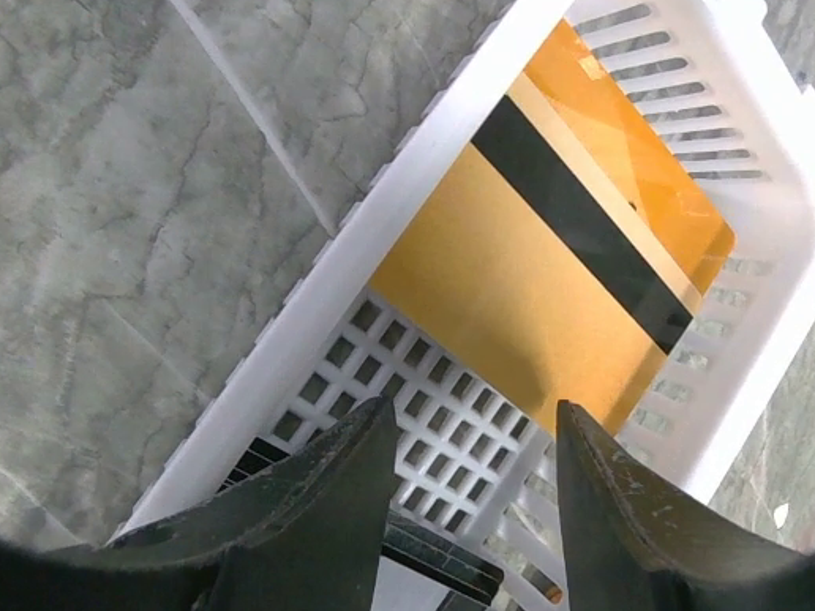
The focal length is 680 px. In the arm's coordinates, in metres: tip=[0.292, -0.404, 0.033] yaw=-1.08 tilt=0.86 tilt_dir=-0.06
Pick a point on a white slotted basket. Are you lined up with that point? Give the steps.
White slotted basket: pixel (664, 7)
Spot straight below the gripper: (453, 402)
Offset right in the image ≈ 0.032 m
Offset up in the image ≈ 0.083 m
Image right, in the arm's axes = (cos(yaw), sin(yaw)) = (cos(-1.08), sin(-1.08)) = (0.471, -0.882)
Image up, in the arm's axes = (-sin(yaw), cos(yaw)) = (0.882, 0.471)
Move = offset right × image right + offset up × image up = 0.032 × (0.471, -0.882) + 0.083 × (0.882, 0.471) = (0.088, 0.011) m
Target = tip + move = (0.292, -0.404) + (0.088, 0.011) = (0.380, -0.393) m
Length of the move = √(0.088² + 0.011²) = 0.089 m
Lined up (within 0.02 m)? 0.089 ≥ 0.02, so no
